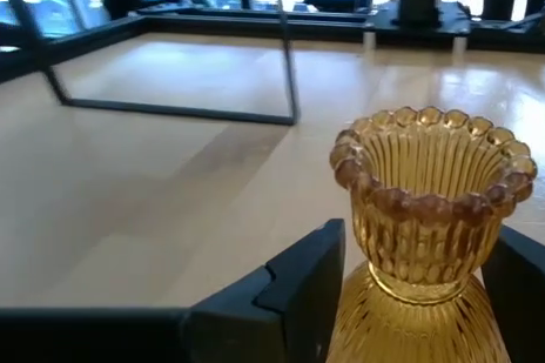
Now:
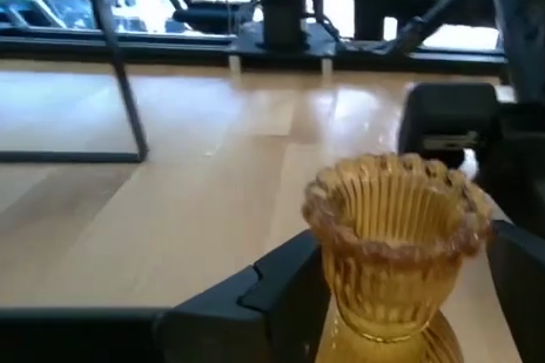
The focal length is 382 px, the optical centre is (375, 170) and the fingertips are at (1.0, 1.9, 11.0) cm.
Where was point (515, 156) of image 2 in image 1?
out of view
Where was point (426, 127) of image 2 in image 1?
out of view
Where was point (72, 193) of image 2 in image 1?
[240, 148]
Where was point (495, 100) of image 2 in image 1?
out of view
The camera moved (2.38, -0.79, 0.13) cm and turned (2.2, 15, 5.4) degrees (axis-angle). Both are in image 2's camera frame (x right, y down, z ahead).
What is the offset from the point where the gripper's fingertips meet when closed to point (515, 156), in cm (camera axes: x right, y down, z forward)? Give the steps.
Match in image 1: out of view, so can't triangulate
Depth by eye: about 17.6 cm
Right of the camera = (x - centre x) * depth / focal length = (515 - 375) * 17.6 / 382 = 6.5 cm
Down from the camera = (y - centre y) * depth / focal length = (156 - 170) * 17.6 / 382 = -0.6 cm
Offset = (right, down, depth) - fingertips = (6.5, -0.6, 17.6) - (1.0, 1.9, 11.0) = (5.5, -2.5, 6.6) cm
Would the fingertips close on that exact spot? no
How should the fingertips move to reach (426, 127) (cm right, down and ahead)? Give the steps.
Match in image 1: out of view, so can't triangulate
Depth by eye: about 16.8 cm
Right of the camera = (x - centre x) * depth / focal length = (426 - 375) * 16.8 / 382 = 2.2 cm
Down from the camera = (y - centre y) * depth / focal length = (127 - 170) * 16.8 / 382 = -1.9 cm
Offset = (right, down, depth) - fingertips = (2.2, -1.9, 16.8) - (1.0, 1.9, 11.0) = (1.2, -3.8, 5.8) cm
Would the fingertips close on that exact spot? no
